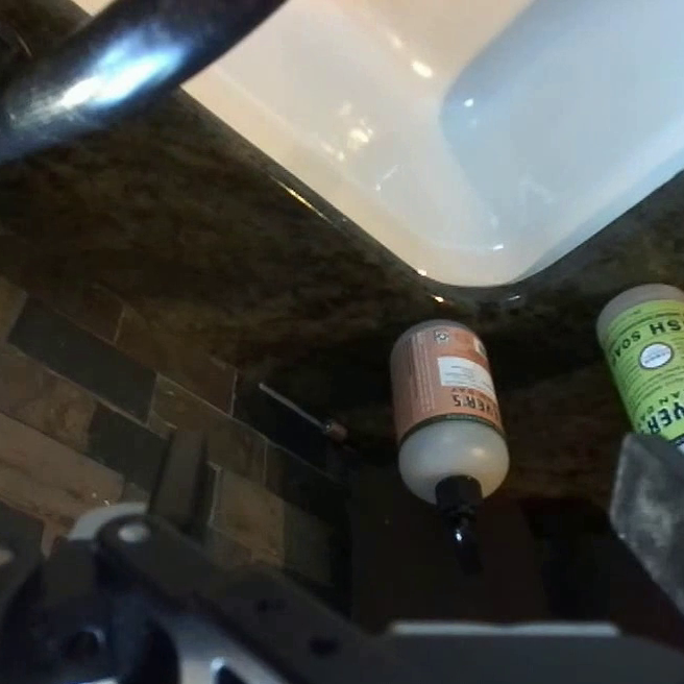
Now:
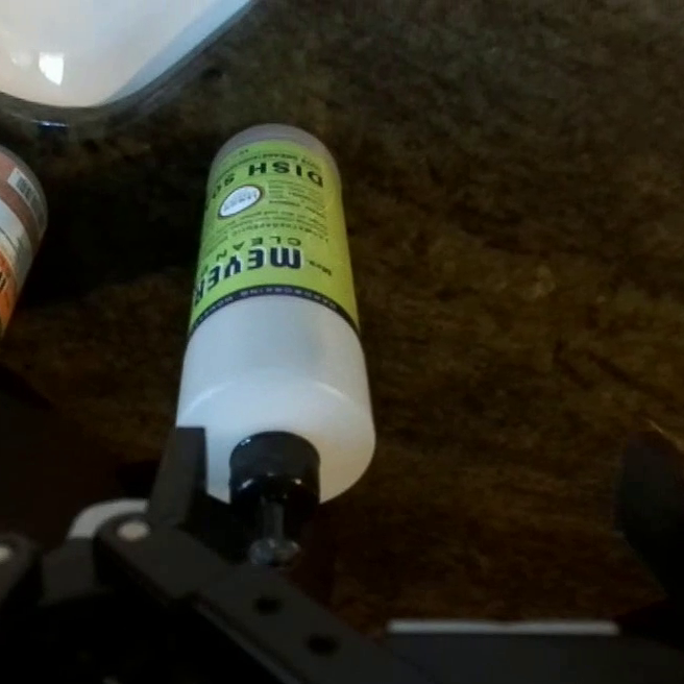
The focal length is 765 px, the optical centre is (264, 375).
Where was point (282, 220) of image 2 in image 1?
out of view
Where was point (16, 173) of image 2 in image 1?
[474, 341]
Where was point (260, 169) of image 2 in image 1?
[659, 328]
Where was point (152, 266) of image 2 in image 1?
[544, 376]
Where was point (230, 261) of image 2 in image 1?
[675, 406]
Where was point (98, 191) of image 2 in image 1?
[514, 337]
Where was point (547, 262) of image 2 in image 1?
out of view
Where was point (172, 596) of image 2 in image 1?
on the gripper
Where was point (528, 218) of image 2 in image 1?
out of view
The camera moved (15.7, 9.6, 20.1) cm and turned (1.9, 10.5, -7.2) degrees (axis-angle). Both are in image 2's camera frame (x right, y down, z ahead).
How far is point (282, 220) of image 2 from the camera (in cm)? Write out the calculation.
In image 1: out of view, so can't triangulate
Depth ≈ 27.8 cm
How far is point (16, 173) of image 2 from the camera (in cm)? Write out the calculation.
In image 1: (474, 341)
Lens distortion: small
Without the rotation = (474, 341) rotated by (-1.9, -10.5, 7.2) degrees = (330, 384)
Parallax in x = 330 - 16 = 314 px
Pixels from centre = 330 - 264 = 66 px
Depth = (focal length × move right - pixels from centre × move ahead) / parallax = (765 × 15.7 - 66 × 20.1) / 314 = (12010.5 - 1326.6) / 314 = 10683.9 / 314 = 34.0 cm
